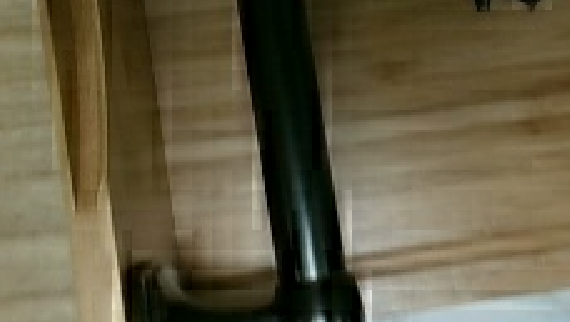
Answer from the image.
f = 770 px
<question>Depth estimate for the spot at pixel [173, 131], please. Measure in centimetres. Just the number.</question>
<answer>30.6</answer>
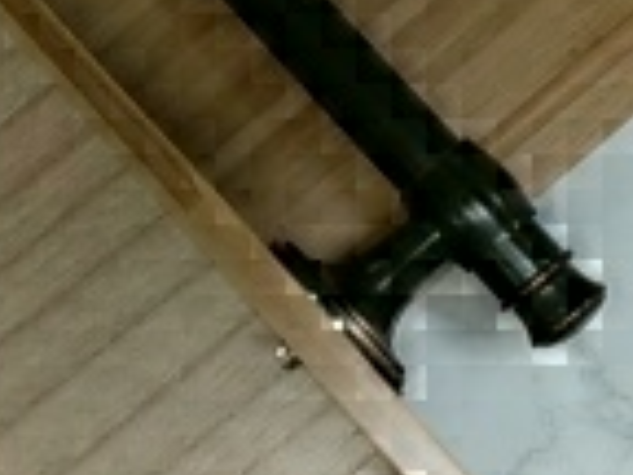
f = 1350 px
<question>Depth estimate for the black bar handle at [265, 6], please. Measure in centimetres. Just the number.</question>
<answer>37.8</answer>
